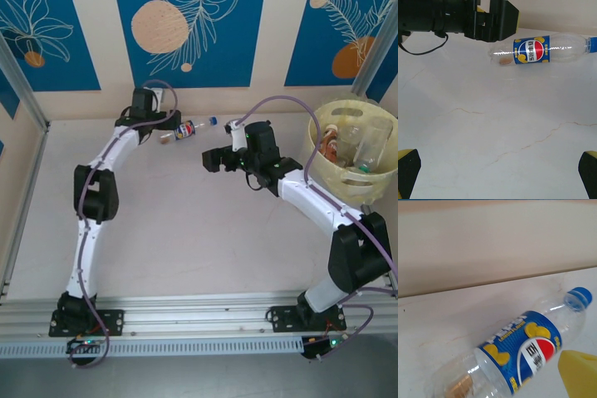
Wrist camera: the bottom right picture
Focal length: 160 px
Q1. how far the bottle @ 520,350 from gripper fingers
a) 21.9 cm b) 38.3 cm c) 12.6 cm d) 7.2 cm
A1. d)

